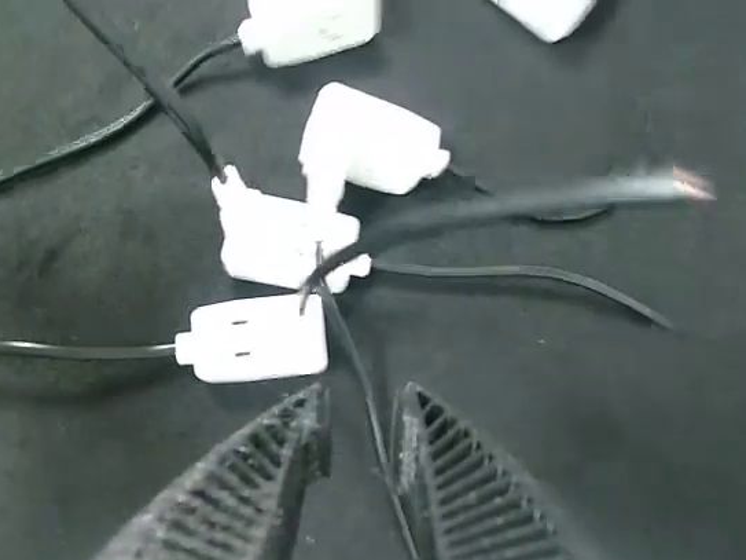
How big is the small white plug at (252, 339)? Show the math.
True size ≈ 5.5 cm
Edges: (176, 347), (324, 332)
Size in the image = sqrt((324 - 176)^2 + (347 - 332)^2) = 149 px
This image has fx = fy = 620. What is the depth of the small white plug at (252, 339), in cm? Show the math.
Distance from the camera = focal length * true size / size in the image = 620 * 5.5 / 149 = 22.9 cm
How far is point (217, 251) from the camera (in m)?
0.257
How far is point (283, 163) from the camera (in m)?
0.266
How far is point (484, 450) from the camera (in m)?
0.109
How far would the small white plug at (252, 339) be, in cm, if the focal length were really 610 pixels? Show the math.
Distance from the camera = focal length * true size / size in the image = 610 * 5.5 / 149 = 22.5 cm
